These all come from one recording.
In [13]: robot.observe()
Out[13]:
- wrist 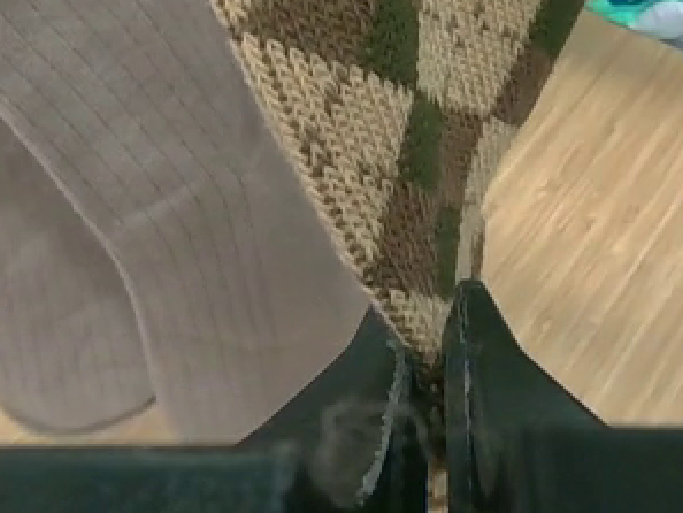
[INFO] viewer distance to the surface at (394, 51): 10.4 centimeters
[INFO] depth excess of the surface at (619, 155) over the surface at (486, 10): 40.8 centimeters
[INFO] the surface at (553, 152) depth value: 53.5 centimeters
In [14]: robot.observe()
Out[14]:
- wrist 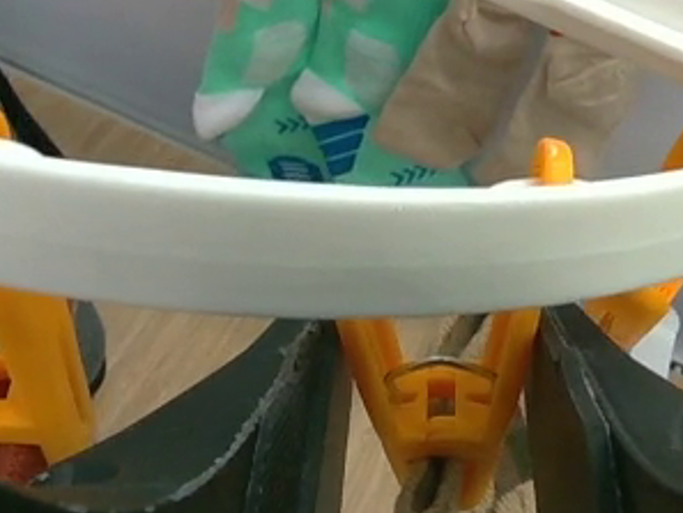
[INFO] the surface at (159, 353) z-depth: 59.8 centimeters
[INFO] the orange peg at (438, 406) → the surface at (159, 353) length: 48.7 centimeters
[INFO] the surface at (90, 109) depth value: 71.2 centimeters
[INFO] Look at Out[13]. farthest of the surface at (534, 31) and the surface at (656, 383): the surface at (656, 383)
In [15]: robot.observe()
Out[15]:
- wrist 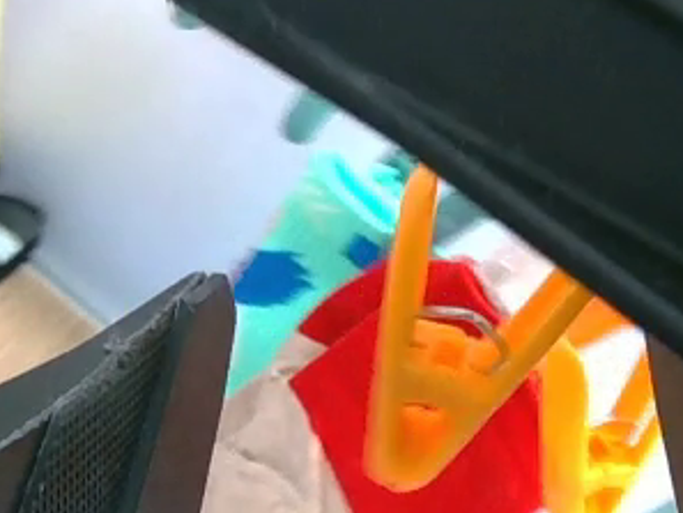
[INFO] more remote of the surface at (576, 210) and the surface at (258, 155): the surface at (258, 155)
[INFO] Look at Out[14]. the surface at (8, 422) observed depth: 14.3 centimeters
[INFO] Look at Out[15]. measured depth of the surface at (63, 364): 11.0 centimeters
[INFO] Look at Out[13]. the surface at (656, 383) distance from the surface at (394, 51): 38.9 centimeters
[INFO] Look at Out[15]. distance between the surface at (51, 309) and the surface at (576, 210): 58.6 centimeters
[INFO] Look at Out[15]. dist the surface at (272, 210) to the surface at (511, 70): 53.1 centimeters
